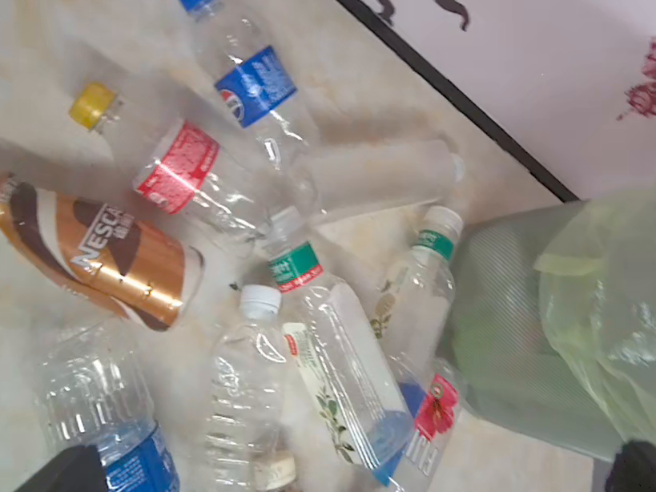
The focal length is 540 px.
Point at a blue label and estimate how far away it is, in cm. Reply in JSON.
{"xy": [257, 86], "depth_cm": 42.2}
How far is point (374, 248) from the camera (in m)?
0.542
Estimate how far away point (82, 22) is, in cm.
40.3
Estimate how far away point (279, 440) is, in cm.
45.0
